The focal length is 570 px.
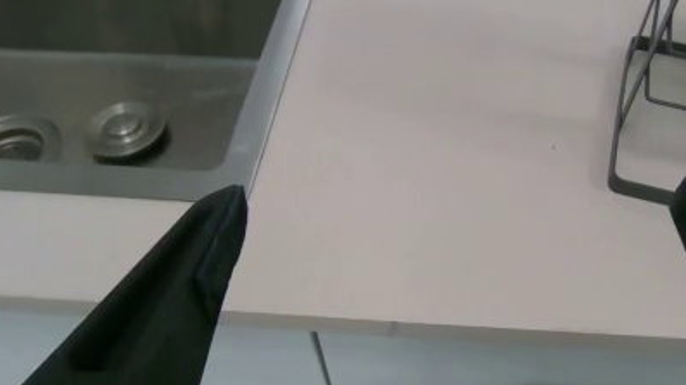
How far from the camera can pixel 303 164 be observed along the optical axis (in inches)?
13.40

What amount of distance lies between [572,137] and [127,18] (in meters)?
0.554

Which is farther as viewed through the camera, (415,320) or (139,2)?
(139,2)

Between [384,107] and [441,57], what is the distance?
6.7 cm

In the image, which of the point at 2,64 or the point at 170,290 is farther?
the point at 2,64

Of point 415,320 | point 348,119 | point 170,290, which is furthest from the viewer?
point 348,119

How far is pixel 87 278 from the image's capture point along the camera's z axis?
0.303 metres

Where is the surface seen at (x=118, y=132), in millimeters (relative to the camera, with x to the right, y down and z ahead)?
(-231, -61, 636)

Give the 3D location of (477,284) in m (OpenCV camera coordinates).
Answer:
(0.068, 0.046, 0.273)

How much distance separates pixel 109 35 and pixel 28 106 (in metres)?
0.121

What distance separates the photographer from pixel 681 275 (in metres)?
0.262

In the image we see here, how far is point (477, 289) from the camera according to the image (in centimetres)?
27.0

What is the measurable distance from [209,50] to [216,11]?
1.99 inches

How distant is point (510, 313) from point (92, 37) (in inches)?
25.18

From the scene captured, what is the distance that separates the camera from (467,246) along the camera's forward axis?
11.37 inches

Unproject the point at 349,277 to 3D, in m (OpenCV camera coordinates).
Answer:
(0.005, 0.043, 0.284)

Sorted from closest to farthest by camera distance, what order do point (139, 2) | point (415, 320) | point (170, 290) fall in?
point (170, 290), point (415, 320), point (139, 2)

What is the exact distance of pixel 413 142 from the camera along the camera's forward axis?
13.55 inches

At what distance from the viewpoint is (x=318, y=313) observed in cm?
27.1

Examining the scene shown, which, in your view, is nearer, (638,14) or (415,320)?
(415,320)

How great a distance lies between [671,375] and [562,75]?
207 mm

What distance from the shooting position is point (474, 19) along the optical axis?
427 millimetres

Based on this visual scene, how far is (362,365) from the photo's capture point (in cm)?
34.4
